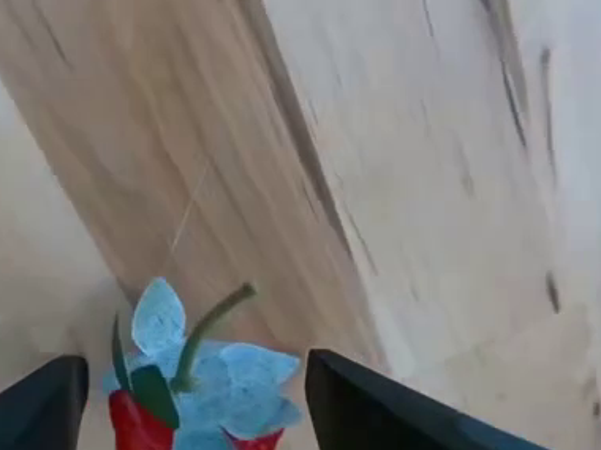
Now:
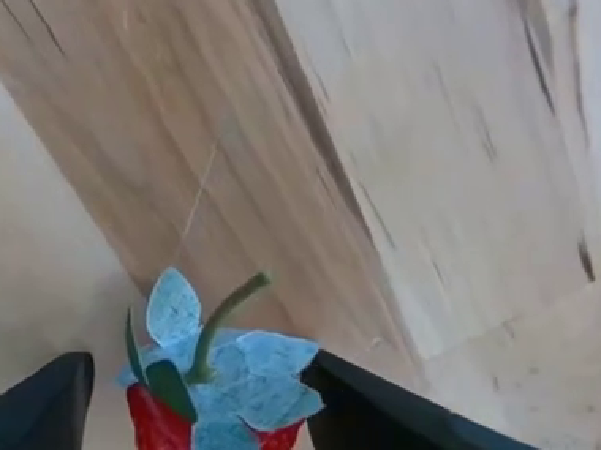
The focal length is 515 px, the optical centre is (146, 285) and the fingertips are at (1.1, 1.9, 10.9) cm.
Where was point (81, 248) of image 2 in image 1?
[72, 254]
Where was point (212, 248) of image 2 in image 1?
[200, 259]
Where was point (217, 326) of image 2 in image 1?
[201, 336]
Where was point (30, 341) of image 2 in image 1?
[18, 344]
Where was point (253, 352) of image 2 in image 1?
[236, 364]
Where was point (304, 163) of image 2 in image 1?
[293, 185]
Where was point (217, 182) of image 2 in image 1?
[208, 197]
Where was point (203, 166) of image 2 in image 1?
[195, 181]
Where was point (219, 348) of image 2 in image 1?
[202, 358]
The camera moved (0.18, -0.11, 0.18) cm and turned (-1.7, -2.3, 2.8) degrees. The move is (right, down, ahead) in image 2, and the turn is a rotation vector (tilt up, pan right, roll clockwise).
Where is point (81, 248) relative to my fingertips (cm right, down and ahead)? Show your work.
Match in image 1: (72, 254)
Lens distortion: small
With the camera's turn undone = (72, 254) rotated by (1.7, 2.3, -2.8) degrees = (91, 242)
Parallax in x = 91 - 81 = 10 px
Pixels from centre = 91 - 146 = -55 px
Depth = (focal length * move right - pixels from centre * move ahead) / parallax = (515 * 0.18 - (-55) * 0.18) / 10 = (92.7 - (-9.9)) / 10 = 102.6 / 10 = 10.3 cm
Right of the camera = (x - centre x) * depth / focal length = (81 - 146) * 10.3 / 515 = -1.3 cm
Down from the camera = (y - centre y) * depth / focal length = (248 - 285) * 10.3 / 515 = -0.7 cm
From the fingertips = (right, down, depth) - fingertips = (-1.3, -0.7, 10.3) - (1.1, 1.9, 10.9) = (-2.4, -2.6, -0.6) cm
Between the fingers? no
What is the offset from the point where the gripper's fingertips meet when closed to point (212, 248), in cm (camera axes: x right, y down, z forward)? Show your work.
Match in image 1: (200, 259)
Lens distortion: small
With the camera's turn undone = (200, 259) rotated by (1.7, 2.3, -2.8) degrees = (219, 240)
Parallax in y = 240 - 248 = -8 px, too small to triangulate
Depth ≈ 9.7 cm
Right of the camera = (x - centre x) * depth / focal length = (212 - 146) * 9.7 / 515 = 1.2 cm
Down from the camera = (y - centre y) * depth / focal length = (248 - 285) * 9.7 / 515 = -0.7 cm
From the fingertips = (right, down, depth) - fingertips = (1.2, -0.7, 9.7) - (1.1, 1.9, 10.9) = (0.1, -2.6, -1.2) cm
Between the fingers? no
